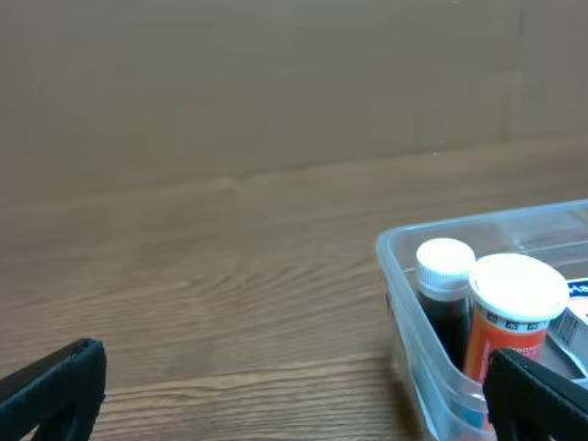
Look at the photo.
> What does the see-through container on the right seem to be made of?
It seems to be made of clear plastic.
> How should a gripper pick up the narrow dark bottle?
Grip it gently around its ribbed cap and lift it straight up, without knocking its neighbour.
> Measured from the camera, is the bottles at x=517, y=312 farther than pixel x=555, y=403? (Y/N)
Y.
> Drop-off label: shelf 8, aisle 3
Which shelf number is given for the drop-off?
Shelf 8
> Measured from the camera, is pixel x=266, y=320 farther than pixel x=52, y=381? (Y/N)
Y.
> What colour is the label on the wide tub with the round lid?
The label is mostly orange-red.
